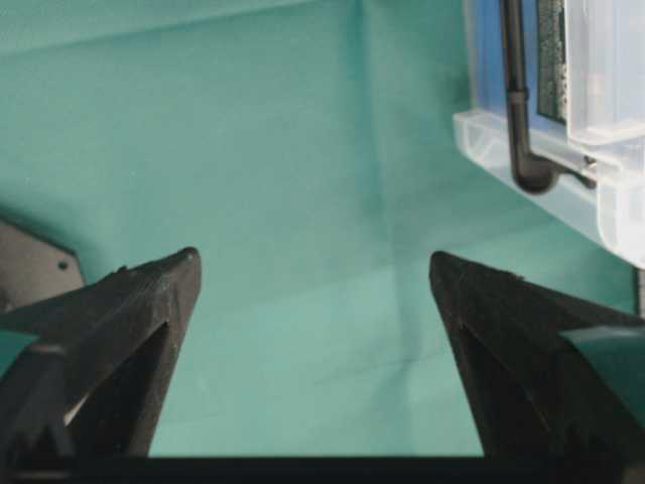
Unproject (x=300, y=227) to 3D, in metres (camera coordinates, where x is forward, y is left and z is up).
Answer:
(0.401, 0.007, 0.006)

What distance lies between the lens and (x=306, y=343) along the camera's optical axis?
17.00 inches

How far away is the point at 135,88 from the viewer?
0.353 metres

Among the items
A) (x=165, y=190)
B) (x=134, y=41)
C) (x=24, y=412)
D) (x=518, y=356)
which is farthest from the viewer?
(x=165, y=190)

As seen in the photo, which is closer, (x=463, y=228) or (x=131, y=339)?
(x=131, y=339)

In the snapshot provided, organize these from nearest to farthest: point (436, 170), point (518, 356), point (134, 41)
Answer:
point (518, 356) → point (134, 41) → point (436, 170)

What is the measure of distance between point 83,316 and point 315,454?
0.389 m

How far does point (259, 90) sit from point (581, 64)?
0.611ft

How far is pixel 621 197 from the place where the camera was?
244 mm

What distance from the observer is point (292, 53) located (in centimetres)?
36.3

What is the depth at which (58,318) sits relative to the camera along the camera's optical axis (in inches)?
4.25

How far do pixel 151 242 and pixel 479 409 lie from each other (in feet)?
0.936

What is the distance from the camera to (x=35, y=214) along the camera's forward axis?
364 millimetres

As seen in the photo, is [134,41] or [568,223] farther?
[134,41]

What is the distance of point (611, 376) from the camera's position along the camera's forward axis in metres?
0.090

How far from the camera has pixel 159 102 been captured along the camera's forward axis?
358mm

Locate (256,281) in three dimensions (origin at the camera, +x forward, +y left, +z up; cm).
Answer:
(40.8, 3.5, -2.8)

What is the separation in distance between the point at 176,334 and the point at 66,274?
242 millimetres

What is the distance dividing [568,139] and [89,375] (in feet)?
0.664

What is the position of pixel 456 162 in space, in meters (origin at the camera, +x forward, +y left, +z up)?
(0.409, -0.092, 0.047)

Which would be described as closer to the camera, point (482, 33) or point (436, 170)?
point (482, 33)

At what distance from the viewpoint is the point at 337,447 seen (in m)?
0.469

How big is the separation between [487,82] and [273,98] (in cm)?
12.6
